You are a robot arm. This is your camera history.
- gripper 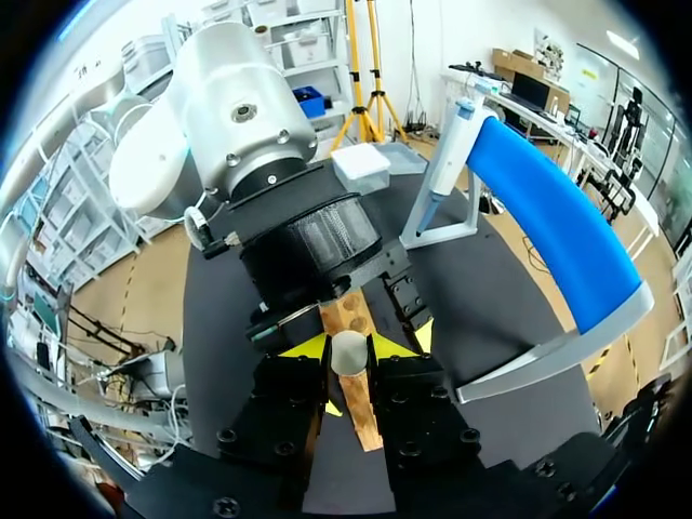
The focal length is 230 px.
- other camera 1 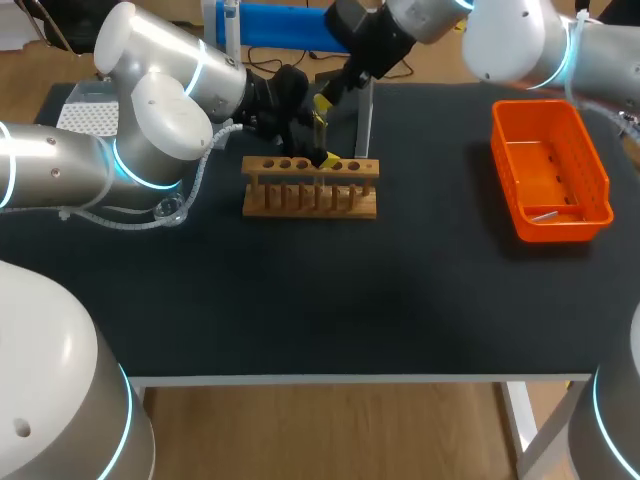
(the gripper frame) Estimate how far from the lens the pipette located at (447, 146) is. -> 21.8 cm.
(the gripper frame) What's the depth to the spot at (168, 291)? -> 136.4 cm.
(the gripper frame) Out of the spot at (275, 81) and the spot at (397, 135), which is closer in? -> The spot at (275, 81).
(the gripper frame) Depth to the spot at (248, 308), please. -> 37.7 cm.
